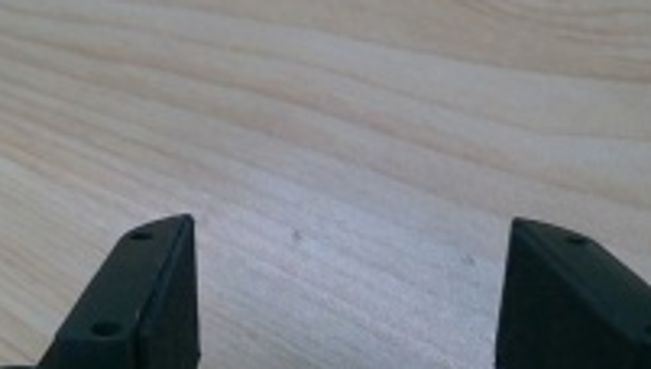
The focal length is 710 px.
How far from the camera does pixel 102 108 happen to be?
158mm

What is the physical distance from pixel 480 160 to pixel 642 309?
7.3 cm

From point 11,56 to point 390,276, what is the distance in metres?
0.105

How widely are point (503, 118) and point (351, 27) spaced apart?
42mm

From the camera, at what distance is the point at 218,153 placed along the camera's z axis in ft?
0.490

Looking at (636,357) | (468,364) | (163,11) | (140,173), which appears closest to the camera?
(636,357)

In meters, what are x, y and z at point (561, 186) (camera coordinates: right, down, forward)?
(0.047, 0.001, 0.142)

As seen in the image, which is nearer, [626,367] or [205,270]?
[626,367]

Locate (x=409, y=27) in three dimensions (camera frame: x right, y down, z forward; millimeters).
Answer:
(19, -36, 167)

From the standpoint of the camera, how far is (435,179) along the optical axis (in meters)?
0.144

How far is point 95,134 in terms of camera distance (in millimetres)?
154

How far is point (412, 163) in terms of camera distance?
0.480ft

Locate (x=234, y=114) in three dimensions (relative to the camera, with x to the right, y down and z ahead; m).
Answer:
(-0.020, -0.015, 0.155)

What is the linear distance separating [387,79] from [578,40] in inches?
1.73

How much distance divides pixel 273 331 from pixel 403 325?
24 millimetres

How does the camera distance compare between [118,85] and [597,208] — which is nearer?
[597,208]

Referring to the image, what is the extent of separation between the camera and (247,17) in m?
0.171

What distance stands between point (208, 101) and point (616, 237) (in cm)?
8.9

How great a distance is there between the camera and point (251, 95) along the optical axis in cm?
15.8

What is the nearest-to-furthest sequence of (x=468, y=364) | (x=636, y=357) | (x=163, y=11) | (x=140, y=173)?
(x=636, y=357) → (x=468, y=364) → (x=140, y=173) → (x=163, y=11)

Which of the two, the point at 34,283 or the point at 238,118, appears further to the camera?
the point at 238,118

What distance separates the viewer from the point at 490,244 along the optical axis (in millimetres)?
136

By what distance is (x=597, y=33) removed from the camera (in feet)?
0.539
